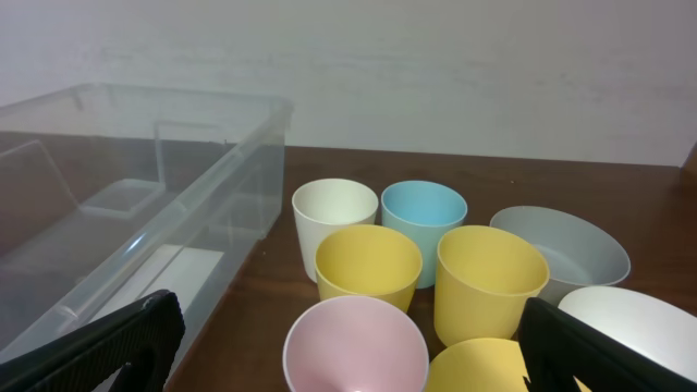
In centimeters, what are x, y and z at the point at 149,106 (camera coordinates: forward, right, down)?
(41.3, -23.0, -10.4)

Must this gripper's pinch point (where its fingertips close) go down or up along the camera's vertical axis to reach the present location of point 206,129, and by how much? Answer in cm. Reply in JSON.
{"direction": "up", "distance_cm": 11.3}

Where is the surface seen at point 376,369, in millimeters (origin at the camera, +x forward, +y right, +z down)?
(233, 21, 116)

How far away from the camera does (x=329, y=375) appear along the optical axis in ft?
0.76

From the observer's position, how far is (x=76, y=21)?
535 millimetres

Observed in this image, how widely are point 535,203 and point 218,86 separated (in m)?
0.51

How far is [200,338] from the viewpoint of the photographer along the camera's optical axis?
284mm

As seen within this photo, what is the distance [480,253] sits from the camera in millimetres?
291

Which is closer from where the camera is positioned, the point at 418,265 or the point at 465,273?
the point at 418,265

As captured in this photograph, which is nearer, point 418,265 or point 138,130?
point 418,265

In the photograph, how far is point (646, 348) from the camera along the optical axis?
0.27m

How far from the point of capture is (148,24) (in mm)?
531

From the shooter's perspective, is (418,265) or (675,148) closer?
(418,265)

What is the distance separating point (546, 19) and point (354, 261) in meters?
0.46

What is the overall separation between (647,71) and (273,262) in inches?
23.46

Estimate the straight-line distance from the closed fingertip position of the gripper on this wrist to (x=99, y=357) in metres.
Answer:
0.06

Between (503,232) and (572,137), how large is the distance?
0.41 metres

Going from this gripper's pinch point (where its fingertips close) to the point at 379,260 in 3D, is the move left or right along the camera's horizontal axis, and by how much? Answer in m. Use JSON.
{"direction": "right", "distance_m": 0.028}

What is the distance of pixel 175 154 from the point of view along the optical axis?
0.44m

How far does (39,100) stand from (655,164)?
87.2 centimetres

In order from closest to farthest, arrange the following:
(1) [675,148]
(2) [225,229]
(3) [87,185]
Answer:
(2) [225,229], (3) [87,185], (1) [675,148]

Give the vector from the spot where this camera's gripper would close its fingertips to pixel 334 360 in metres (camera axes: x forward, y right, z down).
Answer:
(0.136, -0.007, 0.074)

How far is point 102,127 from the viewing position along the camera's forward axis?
1.421ft

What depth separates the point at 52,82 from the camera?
1.931 ft

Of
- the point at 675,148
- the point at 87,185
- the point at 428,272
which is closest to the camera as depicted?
the point at 428,272

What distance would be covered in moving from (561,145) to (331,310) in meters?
0.54

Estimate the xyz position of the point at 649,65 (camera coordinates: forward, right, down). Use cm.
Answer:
(51.2, 44.5, -18.8)
